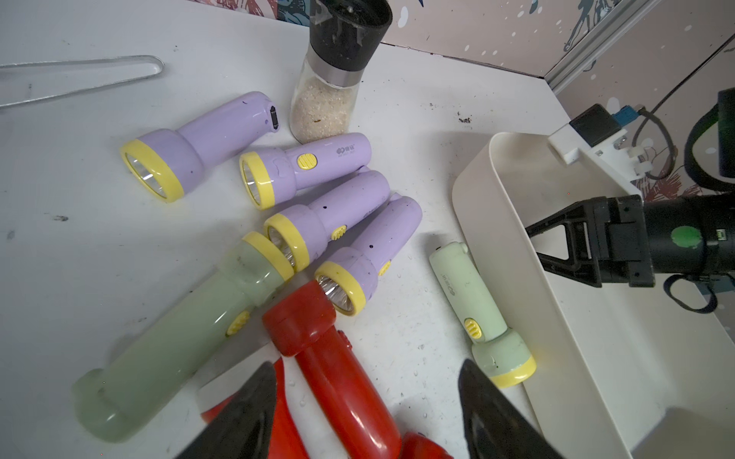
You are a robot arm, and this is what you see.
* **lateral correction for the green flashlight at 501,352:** right
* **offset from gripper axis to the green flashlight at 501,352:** 11.4 centimeters right, then 10.1 centimeters down
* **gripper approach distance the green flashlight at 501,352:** 8.6 centimeters
